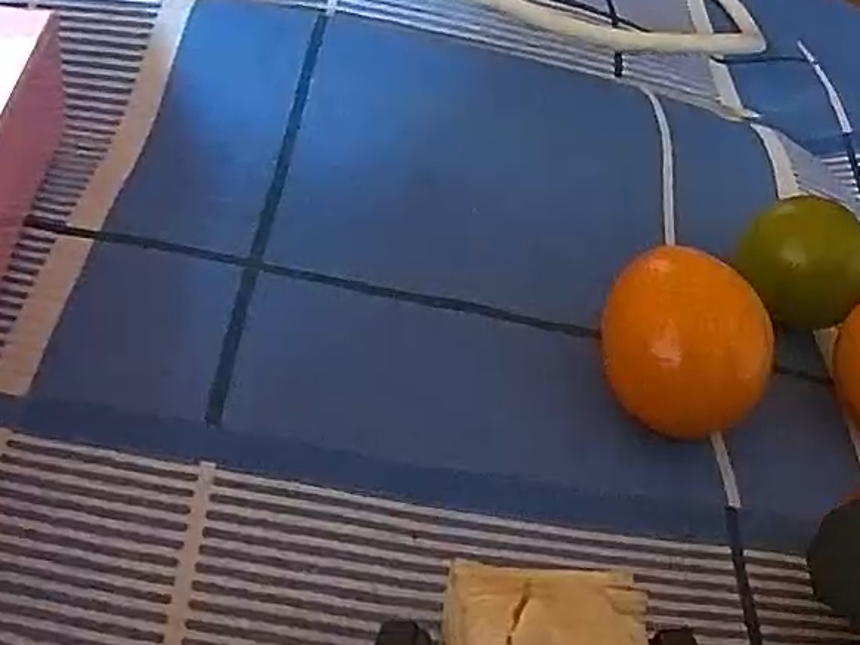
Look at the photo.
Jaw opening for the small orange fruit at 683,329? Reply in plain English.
Probably around 0.034 m.
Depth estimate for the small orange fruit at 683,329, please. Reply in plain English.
I'd estimate 0.163 m.
